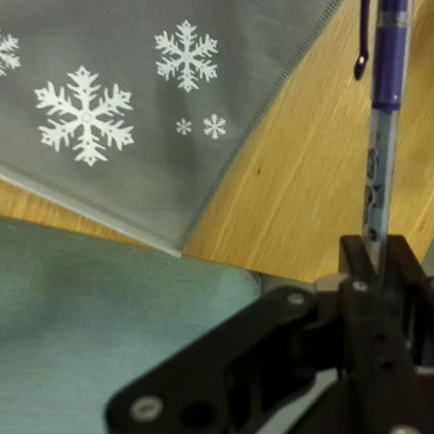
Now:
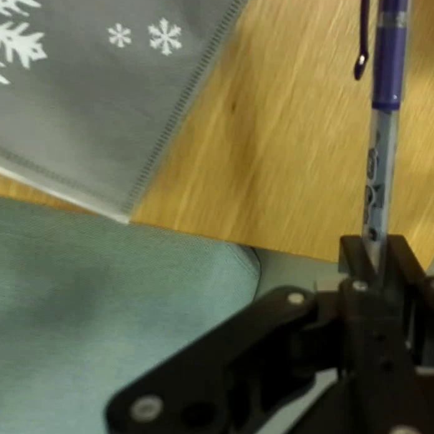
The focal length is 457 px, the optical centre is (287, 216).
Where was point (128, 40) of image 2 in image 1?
[189, 130]
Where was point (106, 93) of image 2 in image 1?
[171, 165]
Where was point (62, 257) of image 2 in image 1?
[89, 271]
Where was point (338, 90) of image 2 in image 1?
[337, 159]
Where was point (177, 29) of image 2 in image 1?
[223, 121]
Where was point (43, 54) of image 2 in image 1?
[132, 140]
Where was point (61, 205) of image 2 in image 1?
[130, 242]
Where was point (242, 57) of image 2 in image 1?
[268, 137]
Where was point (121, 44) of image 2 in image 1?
[184, 132]
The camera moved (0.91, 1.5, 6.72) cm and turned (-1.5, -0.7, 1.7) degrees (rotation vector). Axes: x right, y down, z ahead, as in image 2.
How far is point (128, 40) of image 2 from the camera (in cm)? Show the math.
Match in image 1: (189, 130)
Lens distortion: small
Without the rotation = (189, 130) rotated by (1.5, 0.7, -1.7) degrees = (192, 121)
Disparity in y = 121 - 40 = 81 px
Pixels from centre = 121 - 216 = -95 px
Depth = (focal length * move down - pixels from centre * move ahead) / disparity = (457 * 1.5 - (-95) * 6.72) / 81 = (685.5 - (-638.4)) / 81 = 1323.9 / 81 = 16.3 cm
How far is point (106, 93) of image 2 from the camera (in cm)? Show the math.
Match in image 1: (171, 165)
Lens distortion: small
Without the rotation = (171, 165) rotated by (1.5, 0.7, -1.7) degrees = (175, 156)
Disparity in x = 175 - 106 = 69 px
Pixels from centre = 175 - 287 = -112 px
Depth = (focal length * move right - pixels from centre * move ahead) / disparity = (457 * 0.91 - (-112) * 6.72) / 69 = (415.87 - (-752.64)) / 69 = 1168.51 / 69 = 16.9 cm
